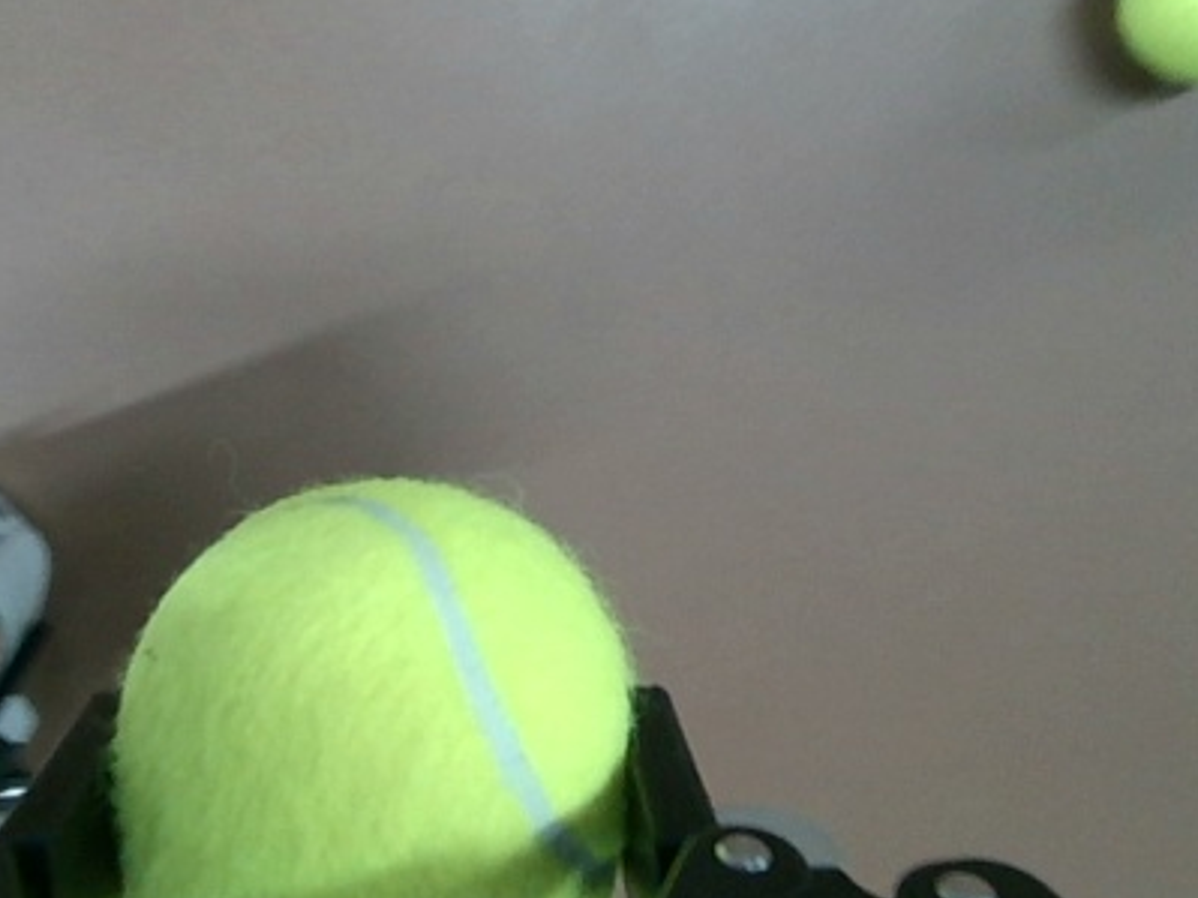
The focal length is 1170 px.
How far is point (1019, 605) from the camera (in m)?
0.486
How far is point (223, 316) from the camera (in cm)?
45.3
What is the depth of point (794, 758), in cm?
49.3
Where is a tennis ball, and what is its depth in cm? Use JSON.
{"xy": [373, 758], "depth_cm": 12.4}
